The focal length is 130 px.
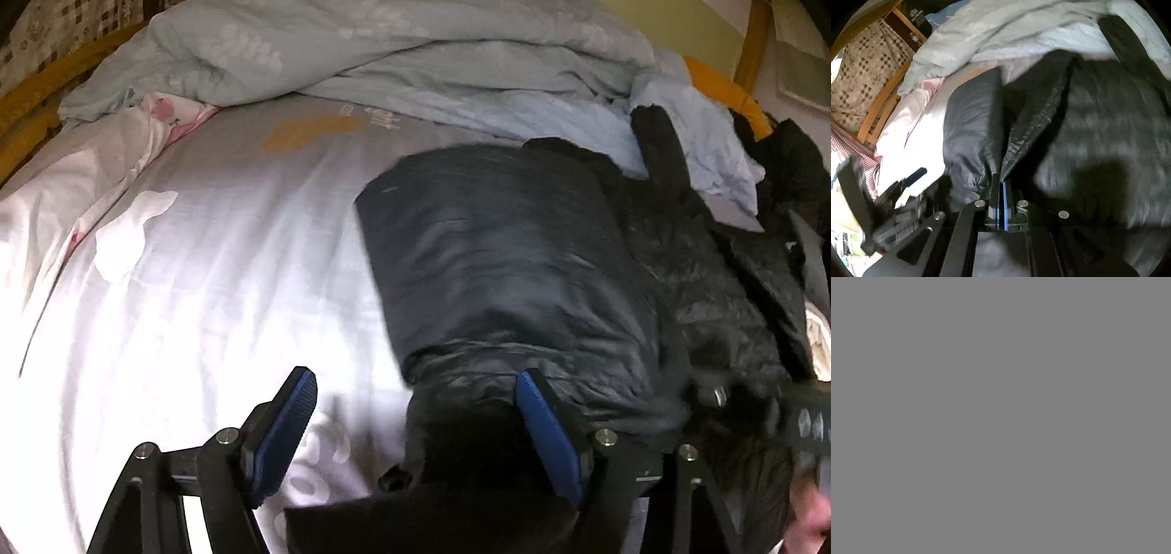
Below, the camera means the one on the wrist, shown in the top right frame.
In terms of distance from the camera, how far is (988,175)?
13.7cm

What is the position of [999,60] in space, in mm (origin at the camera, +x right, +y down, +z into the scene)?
(-1, -294, 396)

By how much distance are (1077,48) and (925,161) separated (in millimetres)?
514

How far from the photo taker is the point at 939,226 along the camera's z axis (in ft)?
0.190

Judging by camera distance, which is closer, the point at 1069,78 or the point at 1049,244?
the point at 1049,244

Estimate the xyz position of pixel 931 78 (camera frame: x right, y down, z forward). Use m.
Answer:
(-0.353, -0.340, 0.550)

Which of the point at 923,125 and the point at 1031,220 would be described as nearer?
the point at 1031,220

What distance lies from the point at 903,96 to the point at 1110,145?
0.948 m

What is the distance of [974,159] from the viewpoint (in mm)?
151

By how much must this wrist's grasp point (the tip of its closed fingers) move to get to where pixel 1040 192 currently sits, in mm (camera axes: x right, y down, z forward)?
(45, 18, 8)

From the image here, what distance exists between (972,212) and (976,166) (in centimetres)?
7.8

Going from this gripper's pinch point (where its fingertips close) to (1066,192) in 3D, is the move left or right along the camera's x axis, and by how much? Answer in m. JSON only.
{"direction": "right", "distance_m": 0.072}

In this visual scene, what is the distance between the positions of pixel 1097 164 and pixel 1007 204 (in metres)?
0.113

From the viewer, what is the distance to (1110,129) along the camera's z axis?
12.2 centimetres

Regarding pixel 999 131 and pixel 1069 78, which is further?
pixel 1069 78

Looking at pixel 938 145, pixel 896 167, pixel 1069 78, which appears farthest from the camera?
pixel 896 167

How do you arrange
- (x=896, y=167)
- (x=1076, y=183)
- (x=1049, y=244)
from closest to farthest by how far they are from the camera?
(x=1049, y=244)
(x=1076, y=183)
(x=896, y=167)

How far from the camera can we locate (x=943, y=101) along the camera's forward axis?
434 millimetres

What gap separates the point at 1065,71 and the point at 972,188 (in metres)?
0.231

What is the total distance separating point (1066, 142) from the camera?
0.149 m

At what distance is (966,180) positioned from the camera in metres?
0.150

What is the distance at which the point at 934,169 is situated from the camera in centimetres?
27.5

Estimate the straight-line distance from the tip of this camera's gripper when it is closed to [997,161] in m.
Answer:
0.020

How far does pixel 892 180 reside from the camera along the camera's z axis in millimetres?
380

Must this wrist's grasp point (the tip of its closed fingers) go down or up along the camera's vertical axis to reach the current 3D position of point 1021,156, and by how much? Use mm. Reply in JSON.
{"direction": "up", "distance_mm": 25}

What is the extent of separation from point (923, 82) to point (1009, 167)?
2.203 ft

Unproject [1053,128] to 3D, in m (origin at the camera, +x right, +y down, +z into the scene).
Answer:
(0.071, -0.021, 0.164)
